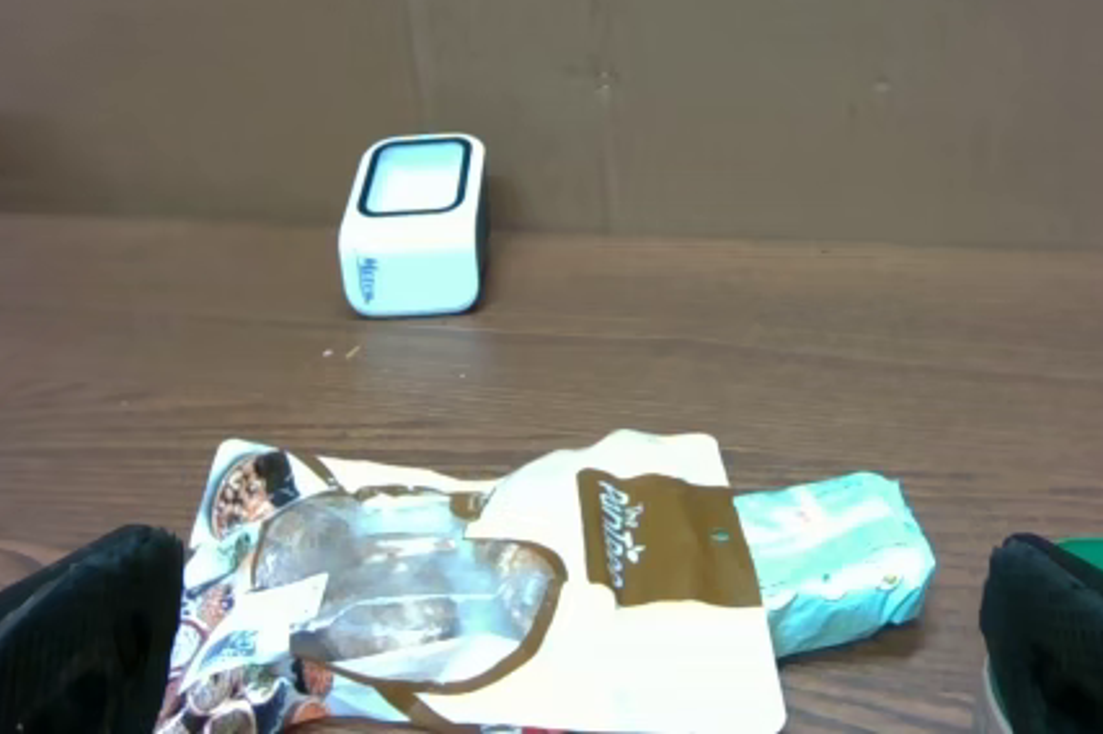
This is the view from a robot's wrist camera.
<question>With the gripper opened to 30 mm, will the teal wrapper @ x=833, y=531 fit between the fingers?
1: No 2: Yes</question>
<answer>1: No</answer>
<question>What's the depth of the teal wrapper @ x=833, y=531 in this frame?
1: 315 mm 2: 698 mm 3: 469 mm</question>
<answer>1: 315 mm</answer>
